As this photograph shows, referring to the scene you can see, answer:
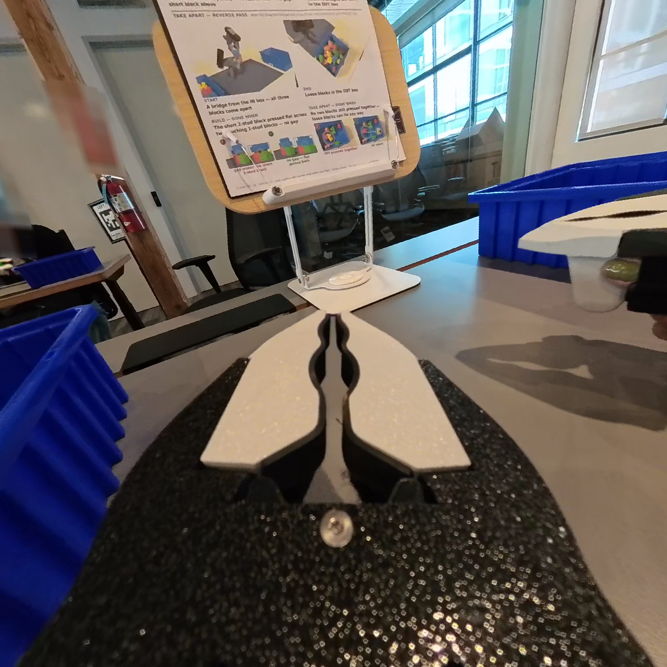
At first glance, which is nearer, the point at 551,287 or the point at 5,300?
the point at 551,287

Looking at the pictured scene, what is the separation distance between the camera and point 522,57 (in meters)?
3.11

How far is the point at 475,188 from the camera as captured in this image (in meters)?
3.67

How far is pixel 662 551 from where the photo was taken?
120 mm

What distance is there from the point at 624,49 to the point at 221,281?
15.953 feet

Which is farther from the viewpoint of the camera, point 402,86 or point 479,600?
point 402,86

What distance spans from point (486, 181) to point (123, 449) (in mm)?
4517

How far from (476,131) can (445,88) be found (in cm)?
132.7

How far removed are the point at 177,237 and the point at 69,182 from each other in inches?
38.96

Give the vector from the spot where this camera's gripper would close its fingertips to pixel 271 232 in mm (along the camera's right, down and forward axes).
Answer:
(-323, -520, 1322)

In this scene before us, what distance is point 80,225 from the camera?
9.405ft

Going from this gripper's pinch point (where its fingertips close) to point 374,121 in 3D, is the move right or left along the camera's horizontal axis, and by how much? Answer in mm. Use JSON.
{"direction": "right", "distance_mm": 62}

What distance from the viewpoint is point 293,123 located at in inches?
14.95

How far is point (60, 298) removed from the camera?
130.5 centimetres

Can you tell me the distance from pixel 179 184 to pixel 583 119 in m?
4.56

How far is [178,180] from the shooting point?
3.09 meters

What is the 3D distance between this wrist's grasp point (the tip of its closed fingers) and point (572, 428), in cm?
16.9

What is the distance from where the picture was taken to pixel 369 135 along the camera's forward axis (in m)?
0.42

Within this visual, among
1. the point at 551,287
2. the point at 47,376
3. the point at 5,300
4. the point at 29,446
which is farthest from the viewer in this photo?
the point at 5,300

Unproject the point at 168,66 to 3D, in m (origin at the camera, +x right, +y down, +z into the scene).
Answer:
(-0.193, -0.311, 0.326)

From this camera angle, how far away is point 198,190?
126.37 inches

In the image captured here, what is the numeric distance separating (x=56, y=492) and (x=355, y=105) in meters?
0.53

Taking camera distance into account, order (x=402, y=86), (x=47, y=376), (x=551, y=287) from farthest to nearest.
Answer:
(x=402, y=86), (x=551, y=287), (x=47, y=376)

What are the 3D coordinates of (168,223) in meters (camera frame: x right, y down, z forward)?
(-1.875, -1.250, 3.183)

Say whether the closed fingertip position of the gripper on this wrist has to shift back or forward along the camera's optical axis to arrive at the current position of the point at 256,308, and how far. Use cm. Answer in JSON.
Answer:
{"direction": "forward", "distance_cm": 33.4}

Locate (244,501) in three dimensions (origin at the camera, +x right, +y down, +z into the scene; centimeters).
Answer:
(-1.9, 3.6, 5.9)

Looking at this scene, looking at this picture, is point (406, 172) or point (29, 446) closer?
point (29, 446)
